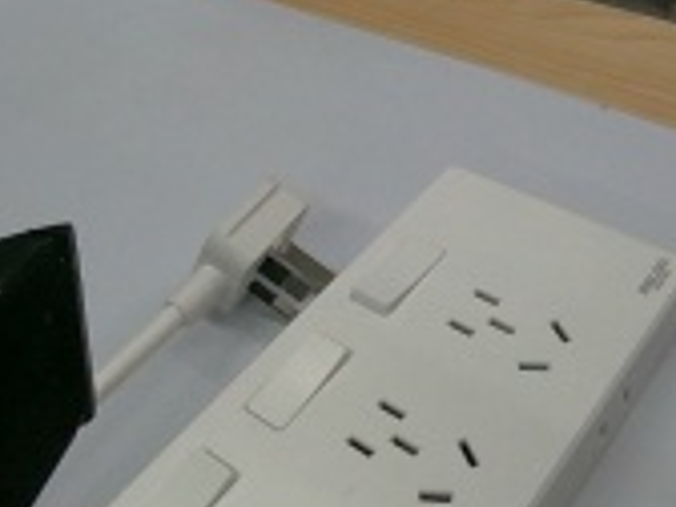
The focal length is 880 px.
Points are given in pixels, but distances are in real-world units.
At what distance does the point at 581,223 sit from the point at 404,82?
13.0 cm

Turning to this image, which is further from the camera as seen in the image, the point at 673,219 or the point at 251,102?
the point at 251,102

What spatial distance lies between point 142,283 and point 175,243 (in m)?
0.020

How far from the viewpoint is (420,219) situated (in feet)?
0.889

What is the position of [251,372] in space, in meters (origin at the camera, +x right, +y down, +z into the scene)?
(-0.023, 0.032, 0.242)

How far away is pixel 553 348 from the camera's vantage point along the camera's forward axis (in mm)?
230

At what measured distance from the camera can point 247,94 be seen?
0.375 meters

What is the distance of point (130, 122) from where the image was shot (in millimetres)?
375

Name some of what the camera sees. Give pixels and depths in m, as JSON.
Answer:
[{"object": "strip", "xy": [396, 460], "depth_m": 0.215}]

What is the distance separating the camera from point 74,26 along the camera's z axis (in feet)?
1.436

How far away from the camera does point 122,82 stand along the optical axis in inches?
15.63

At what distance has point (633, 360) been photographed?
0.226 m

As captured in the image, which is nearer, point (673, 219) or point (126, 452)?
point (126, 452)

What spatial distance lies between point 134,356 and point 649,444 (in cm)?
14.3

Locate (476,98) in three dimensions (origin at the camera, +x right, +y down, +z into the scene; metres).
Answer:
(0.057, -0.063, 0.349)

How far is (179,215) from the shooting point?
33.0cm

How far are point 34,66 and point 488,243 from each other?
260mm

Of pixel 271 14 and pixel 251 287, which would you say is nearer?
pixel 251 287
